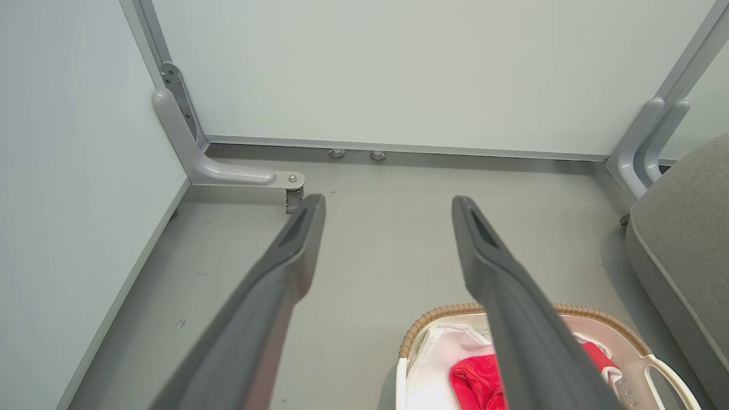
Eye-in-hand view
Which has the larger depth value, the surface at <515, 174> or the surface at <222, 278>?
The surface at <515, 174> is further.
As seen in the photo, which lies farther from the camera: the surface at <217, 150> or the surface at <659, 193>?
The surface at <217, 150>.
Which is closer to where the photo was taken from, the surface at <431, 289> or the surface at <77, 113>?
The surface at <77, 113>.
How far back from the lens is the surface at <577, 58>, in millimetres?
I'd say 543 millimeters.
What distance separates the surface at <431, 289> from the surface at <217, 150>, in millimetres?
About 590 millimeters.
